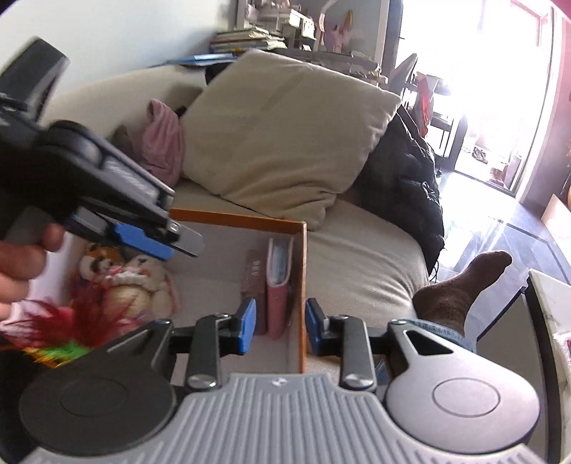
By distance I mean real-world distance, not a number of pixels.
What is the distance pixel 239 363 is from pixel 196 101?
0.568 meters

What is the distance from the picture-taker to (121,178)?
0.111 meters

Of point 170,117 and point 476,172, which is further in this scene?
point 476,172

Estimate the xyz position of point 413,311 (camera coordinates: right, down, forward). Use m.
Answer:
(0.212, 0.115, 0.388)

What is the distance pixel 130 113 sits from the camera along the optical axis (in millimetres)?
496

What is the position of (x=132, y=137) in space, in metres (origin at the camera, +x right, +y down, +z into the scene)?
(-0.331, -0.228, 0.492)

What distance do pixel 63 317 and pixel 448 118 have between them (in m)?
2.383

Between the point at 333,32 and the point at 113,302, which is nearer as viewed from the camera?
the point at 113,302

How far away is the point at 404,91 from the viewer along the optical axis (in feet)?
4.050

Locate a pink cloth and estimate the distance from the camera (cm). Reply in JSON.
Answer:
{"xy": [164, 143], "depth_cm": 48.6}

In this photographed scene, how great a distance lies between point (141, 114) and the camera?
52.1cm

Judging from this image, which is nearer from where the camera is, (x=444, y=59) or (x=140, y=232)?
(x=140, y=232)

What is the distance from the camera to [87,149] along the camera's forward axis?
0.090 m

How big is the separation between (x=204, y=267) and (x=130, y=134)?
39.0 cm

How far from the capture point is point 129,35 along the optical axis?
0.560 metres

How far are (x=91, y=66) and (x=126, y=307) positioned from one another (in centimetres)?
74.8

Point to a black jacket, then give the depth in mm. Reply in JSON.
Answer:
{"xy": [403, 171], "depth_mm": 538}

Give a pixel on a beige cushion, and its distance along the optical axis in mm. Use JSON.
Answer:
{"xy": [286, 132], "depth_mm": 481}

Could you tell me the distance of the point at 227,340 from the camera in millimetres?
88

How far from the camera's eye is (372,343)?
0.280 ft

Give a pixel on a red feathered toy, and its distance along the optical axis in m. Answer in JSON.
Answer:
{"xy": [68, 325], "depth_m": 0.182}

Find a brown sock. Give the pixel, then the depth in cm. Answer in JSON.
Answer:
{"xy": [460, 289], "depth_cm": 36.1}
